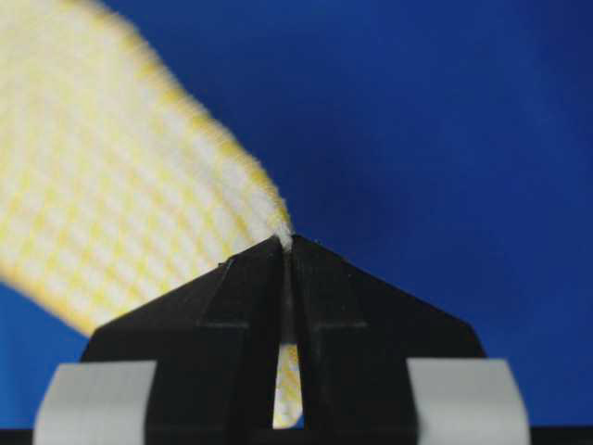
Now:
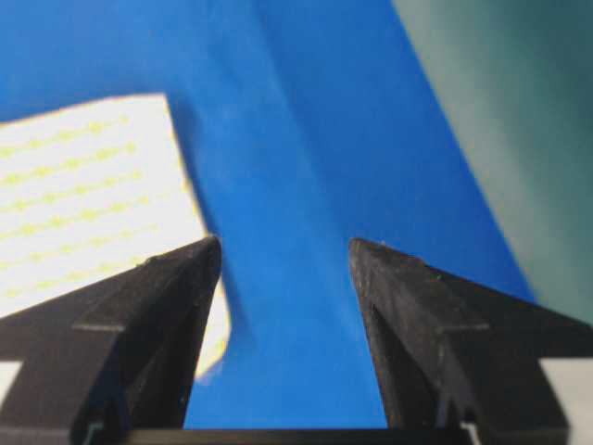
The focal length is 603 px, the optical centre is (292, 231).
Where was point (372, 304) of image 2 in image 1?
on the gripper
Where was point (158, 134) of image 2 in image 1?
out of view
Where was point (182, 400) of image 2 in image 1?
on the gripper
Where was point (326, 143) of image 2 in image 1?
out of view
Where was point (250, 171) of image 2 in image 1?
out of view
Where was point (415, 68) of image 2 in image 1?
out of view
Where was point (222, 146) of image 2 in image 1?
out of view
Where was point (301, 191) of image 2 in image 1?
out of view
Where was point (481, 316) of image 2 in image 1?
on the gripper
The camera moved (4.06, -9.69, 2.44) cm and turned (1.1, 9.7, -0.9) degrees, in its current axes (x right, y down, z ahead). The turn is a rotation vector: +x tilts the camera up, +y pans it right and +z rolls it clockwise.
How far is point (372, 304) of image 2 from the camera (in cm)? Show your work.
Same point in image 1: it moves with the camera, so can't triangulate
Depth by eye ~ 14.2 cm
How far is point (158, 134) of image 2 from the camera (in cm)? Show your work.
Same point in image 1: out of view, so can't triangulate
Depth by eye ~ 29.7 cm
